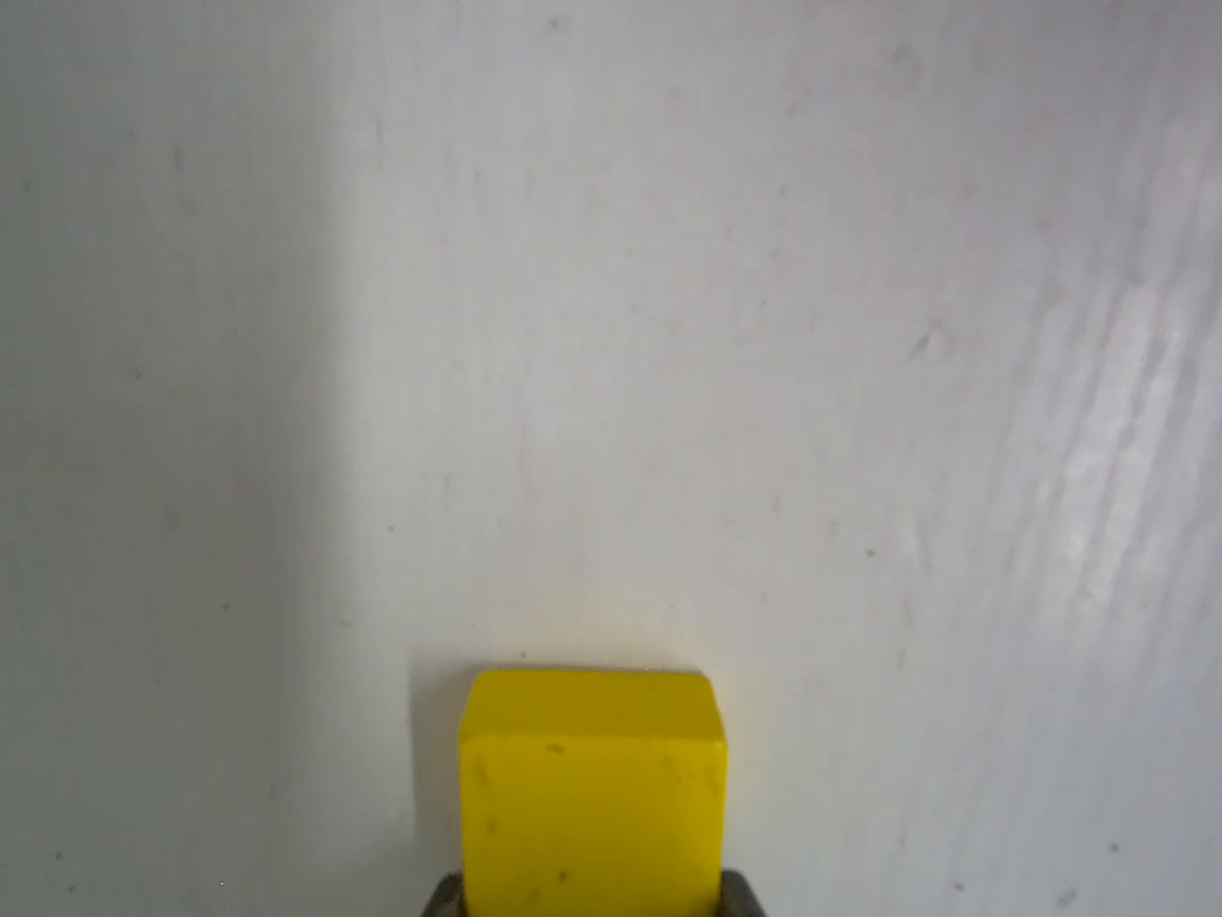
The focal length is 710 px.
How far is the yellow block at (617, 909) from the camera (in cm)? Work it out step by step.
True size ≈ 2.9 cm
Edges: (468, 909), (714, 909)
Size in the image = 714 - 468 = 246 px
Depth = focal length * true size / size in the image = 710 * 2.9 / 246 = 8.4 cm
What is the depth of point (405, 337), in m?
0.083
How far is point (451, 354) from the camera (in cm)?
8.3
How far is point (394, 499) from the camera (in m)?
0.089
